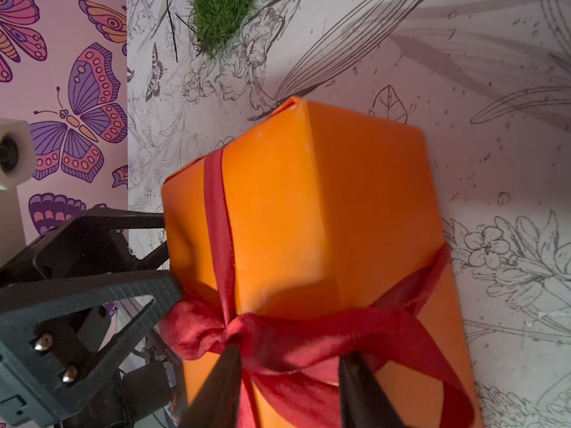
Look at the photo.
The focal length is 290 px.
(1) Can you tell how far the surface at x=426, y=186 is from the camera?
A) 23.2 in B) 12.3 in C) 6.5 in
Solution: C
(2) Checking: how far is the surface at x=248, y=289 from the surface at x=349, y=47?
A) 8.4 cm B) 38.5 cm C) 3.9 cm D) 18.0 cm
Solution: D
